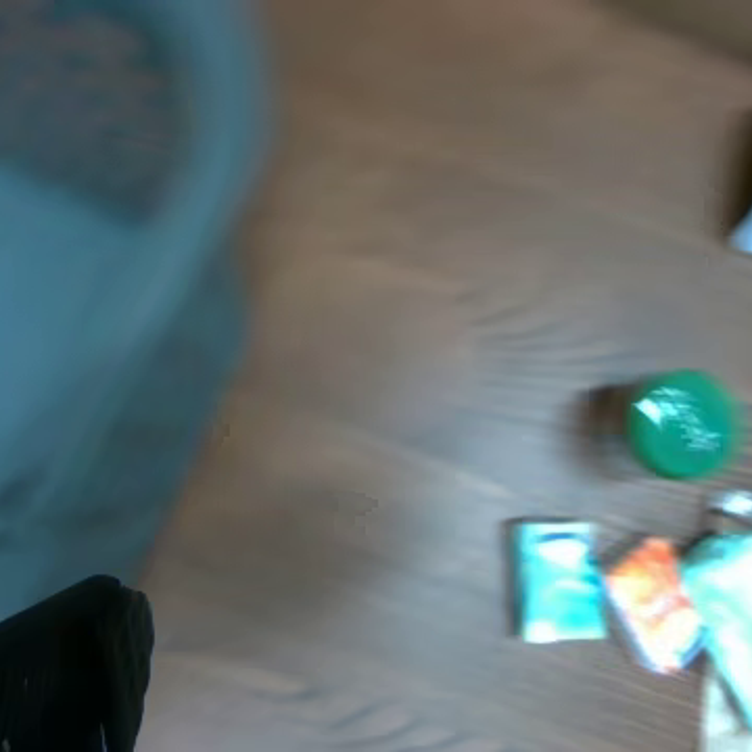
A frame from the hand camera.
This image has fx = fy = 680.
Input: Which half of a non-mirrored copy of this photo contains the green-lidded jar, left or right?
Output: right
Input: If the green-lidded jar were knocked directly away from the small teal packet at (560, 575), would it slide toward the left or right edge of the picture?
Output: right
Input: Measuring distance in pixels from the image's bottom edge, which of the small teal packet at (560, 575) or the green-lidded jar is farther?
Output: the green-lidded jar
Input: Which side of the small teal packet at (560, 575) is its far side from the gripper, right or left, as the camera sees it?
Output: right
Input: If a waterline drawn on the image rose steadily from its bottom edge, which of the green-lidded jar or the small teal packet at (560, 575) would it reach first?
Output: the small teal packet
